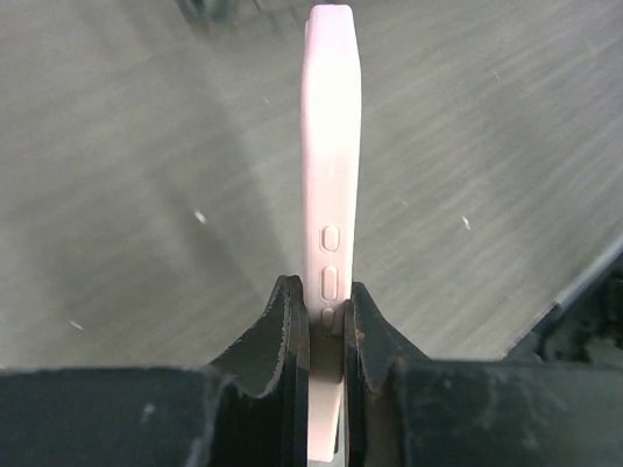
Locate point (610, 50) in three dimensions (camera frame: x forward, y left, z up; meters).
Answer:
(0.416, -0.285, 0.174)

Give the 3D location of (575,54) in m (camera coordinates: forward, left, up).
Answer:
(0.396, -0.238, 0.161)

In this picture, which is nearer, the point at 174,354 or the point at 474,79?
the point at 174,354

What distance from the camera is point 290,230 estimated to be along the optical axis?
272 mm

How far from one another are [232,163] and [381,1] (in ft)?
0.54

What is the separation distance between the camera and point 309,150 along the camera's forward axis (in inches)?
3.64

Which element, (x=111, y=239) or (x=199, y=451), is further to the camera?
(x=111, y=239)

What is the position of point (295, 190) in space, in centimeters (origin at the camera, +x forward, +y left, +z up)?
(27.6, 0.9, 2.6)

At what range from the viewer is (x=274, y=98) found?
27.9cm

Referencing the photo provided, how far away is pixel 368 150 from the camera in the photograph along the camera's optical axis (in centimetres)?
29.9

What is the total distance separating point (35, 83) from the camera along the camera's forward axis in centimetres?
23.1

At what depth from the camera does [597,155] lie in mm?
390

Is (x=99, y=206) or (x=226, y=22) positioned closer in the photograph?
(x=99, y=206)

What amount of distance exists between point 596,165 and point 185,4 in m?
0.35

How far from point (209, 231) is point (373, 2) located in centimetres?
19.7

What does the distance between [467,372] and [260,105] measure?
0.852 ft

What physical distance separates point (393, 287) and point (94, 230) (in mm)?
175

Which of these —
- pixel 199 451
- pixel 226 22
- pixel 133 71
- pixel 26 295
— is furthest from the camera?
pixel 226 22

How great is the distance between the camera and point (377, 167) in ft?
0.98

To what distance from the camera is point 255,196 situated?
10.50 inches

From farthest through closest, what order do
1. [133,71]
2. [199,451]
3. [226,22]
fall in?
[226,22], [133,71], [199,451]

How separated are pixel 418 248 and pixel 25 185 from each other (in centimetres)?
22.6

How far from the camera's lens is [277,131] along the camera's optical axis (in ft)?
0.91
